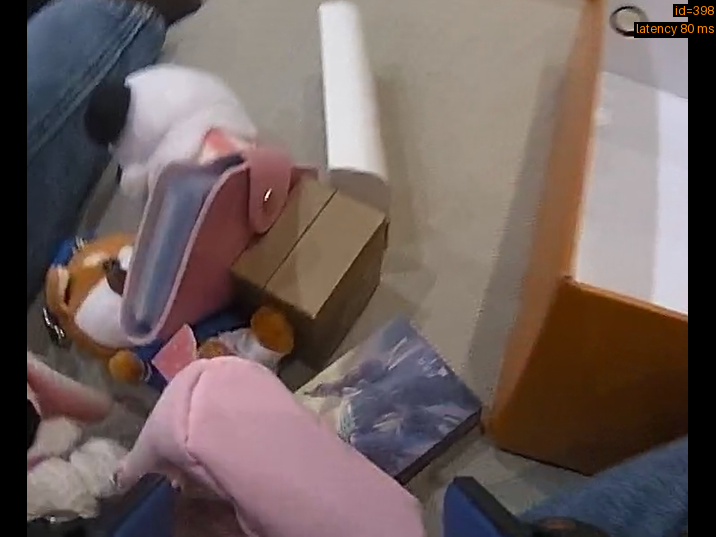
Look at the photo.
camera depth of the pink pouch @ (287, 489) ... 7in.
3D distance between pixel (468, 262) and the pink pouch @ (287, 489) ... 8in.
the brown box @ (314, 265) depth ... 11in.
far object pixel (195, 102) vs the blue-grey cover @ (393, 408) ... Pixel (195, 102).
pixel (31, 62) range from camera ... 15in.
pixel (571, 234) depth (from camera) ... 8in.
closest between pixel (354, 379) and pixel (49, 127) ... Pixel (354, 379).
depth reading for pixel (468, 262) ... 14in.
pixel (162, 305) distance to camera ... 10in.
